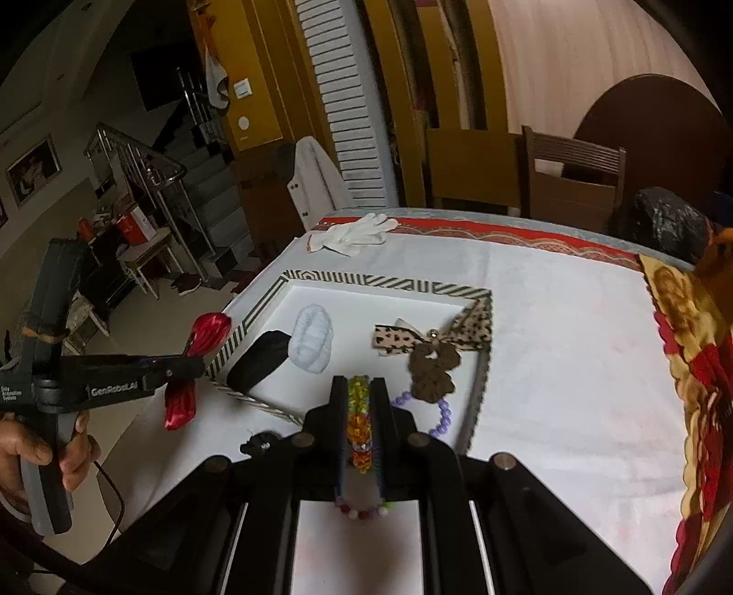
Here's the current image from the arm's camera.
To set a cup at the far left of the pair in the image, next to which object should it go, the pale blue scrunchie at (309, 348) or the brown scrunchie at (431, 381)?
A) the brown scrunchie B) the pale blue scrunchie
=> B) the pale blue scrunchie
Numbering the items starting from the image's left edge, which gets number 1, the pale blue scrunchie at (309, 348) or the brown scrunchie at (431, 381)?
A) the pale blue scrunchie B) the brown scrunchie
=> A) the pale blue scrunchie
Suppose a depth sensor's output is colored so far things are bright and near things are dark. Which of the white work glove or the brown scrunchie at (431, 381) shows up darker?
A) the white work glove B) the brown scrunchie
=> B) the brown scrunchie
Would the white work glove need a longer hook than the brown scrunchie at (431, 381) to pull it in to the camera?
A) no B) yes
=> B) yes
